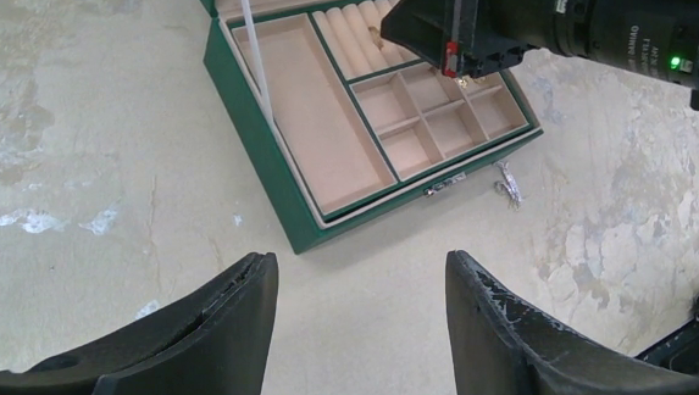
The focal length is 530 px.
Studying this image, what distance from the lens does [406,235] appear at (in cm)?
43.2

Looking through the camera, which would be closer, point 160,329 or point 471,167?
point 160,329

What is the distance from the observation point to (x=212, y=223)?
15.06 inches

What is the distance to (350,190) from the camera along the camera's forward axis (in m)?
0.375

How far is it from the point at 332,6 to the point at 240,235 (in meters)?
0.189

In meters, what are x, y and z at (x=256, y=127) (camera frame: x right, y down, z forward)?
(-0.064, -0.049, 0.371)

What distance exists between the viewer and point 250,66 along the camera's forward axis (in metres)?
0.369

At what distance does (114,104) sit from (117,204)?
7.5cm

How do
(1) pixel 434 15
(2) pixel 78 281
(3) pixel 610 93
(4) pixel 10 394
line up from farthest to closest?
(3) pixel 610 93 → (2) pixel 78 281 → (1) pixel 434 15 → (4) pixel 10 394

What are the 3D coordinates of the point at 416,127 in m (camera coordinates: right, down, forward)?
(0.054, -0.056, 0.412)

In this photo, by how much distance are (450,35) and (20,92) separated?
0.291m

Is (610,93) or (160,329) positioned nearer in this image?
(160,329)

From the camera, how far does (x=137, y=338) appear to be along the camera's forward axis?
8.6 centimetres

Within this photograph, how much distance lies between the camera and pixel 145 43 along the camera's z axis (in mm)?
405

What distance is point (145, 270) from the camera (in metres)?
0.359

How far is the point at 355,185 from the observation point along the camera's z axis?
378 mm

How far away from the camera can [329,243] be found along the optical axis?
407 millimetres

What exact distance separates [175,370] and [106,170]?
326 millimetres

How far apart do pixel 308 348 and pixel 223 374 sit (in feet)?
0.947

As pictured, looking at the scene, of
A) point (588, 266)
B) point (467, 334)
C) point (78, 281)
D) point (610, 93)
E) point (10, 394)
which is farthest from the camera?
point (610, 93)

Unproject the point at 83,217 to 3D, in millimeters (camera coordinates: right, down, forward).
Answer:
(-173, 13, 356)

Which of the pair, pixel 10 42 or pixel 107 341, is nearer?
pixel 107 341

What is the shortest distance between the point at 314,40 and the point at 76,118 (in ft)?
0.576
